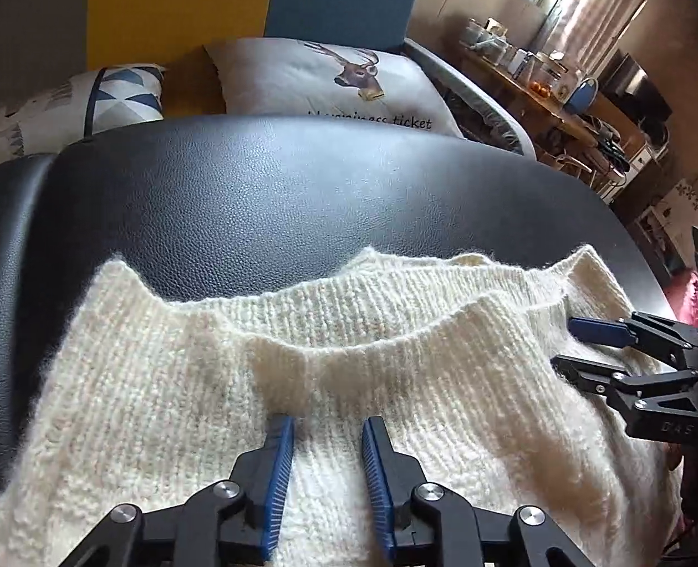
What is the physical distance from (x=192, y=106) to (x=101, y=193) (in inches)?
19.96

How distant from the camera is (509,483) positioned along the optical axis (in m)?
0.12

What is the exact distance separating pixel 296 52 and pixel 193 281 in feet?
1.97

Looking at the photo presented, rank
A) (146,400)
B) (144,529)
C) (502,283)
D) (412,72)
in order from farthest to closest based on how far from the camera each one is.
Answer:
1. (412,72)
2. (502,283)
3. (146,400)
4. (144,529)

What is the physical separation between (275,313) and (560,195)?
48.0cm

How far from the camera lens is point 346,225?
0.727 ft

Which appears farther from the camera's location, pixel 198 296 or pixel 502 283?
pixel 502 283

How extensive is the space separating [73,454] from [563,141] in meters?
1.64

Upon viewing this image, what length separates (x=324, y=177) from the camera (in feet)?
0.80

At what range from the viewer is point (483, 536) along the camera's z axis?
58 mm

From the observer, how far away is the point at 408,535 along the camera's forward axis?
0.200 feet

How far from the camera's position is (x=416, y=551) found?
2.26 inches

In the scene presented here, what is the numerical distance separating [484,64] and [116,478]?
52.88 inches

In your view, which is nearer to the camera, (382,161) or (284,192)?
(284,192)

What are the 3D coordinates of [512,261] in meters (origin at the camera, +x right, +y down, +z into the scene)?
(0.141, -0.023, 0.271)

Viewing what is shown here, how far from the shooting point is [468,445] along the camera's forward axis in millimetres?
122

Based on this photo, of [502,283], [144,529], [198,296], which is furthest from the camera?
[502,283]

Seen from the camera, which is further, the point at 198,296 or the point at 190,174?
the point at 190,174

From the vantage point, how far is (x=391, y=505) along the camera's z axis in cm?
6.8

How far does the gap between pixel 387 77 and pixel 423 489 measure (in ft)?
2.44

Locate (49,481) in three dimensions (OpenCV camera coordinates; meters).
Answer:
(-0.099, 0.061, 0.065)

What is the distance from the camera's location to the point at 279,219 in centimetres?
20.6

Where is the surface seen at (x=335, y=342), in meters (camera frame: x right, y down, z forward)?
(-0.005, 0.024, 0.138)
